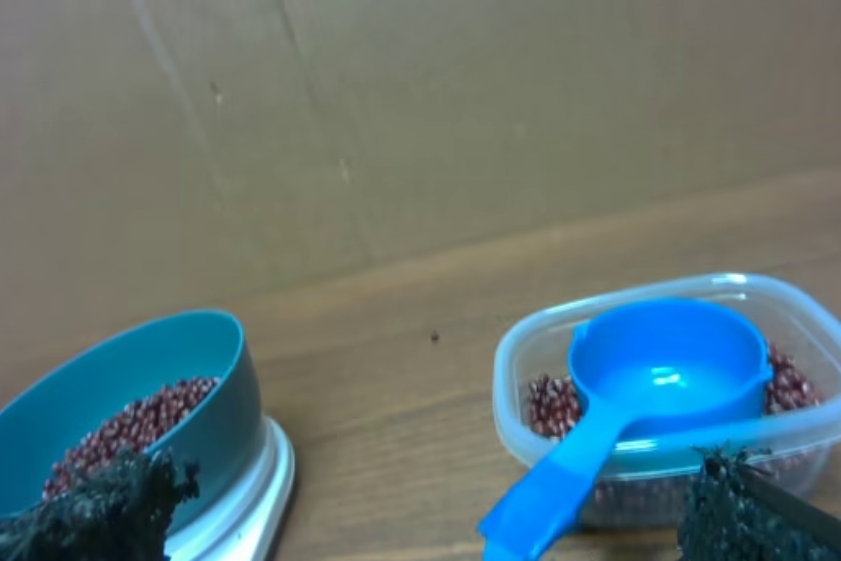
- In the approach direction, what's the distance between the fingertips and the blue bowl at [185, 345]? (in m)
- 0.248 metres
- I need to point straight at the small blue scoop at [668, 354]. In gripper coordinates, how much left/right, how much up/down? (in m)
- 0.124 metres to the right, 0.079 metres down
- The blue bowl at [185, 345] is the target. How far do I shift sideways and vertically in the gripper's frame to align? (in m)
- 0.178 metres to the left, 0.117 metres down
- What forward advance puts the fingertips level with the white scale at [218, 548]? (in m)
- 0.130 metres
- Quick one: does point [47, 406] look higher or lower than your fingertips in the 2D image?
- higher
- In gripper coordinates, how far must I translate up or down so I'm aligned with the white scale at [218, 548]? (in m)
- 0.175 metres down
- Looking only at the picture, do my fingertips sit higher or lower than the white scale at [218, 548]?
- higher
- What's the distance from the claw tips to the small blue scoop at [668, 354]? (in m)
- 0.229 metres
